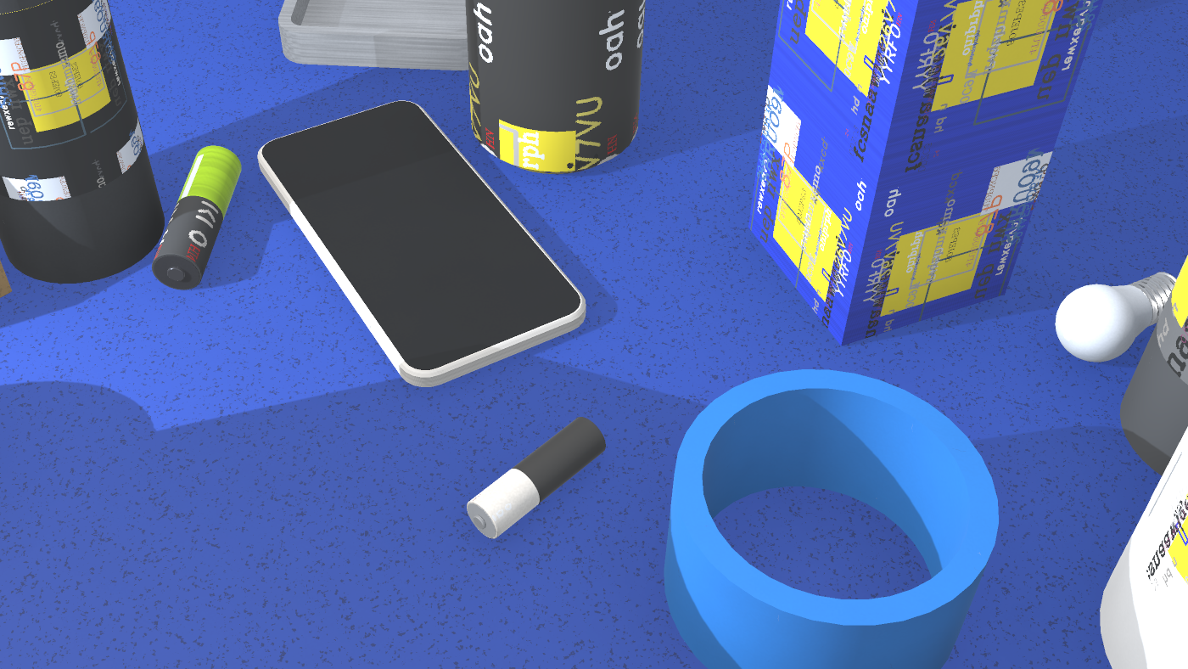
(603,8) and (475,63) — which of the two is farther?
(475,63)

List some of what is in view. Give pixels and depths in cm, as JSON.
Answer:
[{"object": "battery", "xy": [197, 218], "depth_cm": 50.4}]

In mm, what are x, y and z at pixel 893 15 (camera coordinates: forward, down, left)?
(401, -95, -89)

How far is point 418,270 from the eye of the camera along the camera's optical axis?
501 millimetres

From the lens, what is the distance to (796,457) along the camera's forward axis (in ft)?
1.421

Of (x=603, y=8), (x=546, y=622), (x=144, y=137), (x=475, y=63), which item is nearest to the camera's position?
(x=546, y=622)

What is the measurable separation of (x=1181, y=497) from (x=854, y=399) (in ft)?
0.318

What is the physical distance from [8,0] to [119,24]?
0.213 meters

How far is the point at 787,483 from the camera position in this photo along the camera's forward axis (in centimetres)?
44.3

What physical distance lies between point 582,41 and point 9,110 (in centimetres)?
20.2

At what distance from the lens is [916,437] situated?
406mm

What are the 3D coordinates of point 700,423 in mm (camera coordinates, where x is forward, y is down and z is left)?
(399, 26, -32)

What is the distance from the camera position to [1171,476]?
365mm

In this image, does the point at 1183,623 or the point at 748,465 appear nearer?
the point at 1183,623

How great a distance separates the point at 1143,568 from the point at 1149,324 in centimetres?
13.6

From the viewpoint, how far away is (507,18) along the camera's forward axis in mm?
502

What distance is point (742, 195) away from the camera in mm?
550

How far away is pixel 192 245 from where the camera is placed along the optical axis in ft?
1.624
